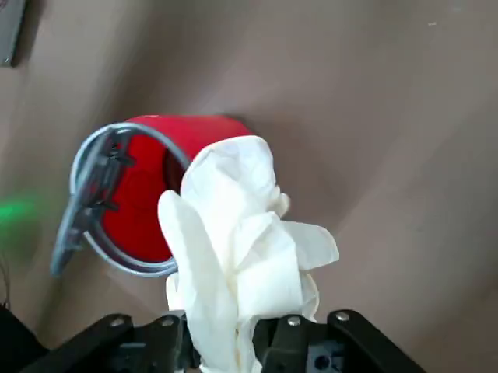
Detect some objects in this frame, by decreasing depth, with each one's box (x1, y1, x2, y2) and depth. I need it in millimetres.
1. dark gray metal object: [51, 122, 191, 277], 308 mm
2. red cylindrical container: [52, 115, 252, 276], 305 mm

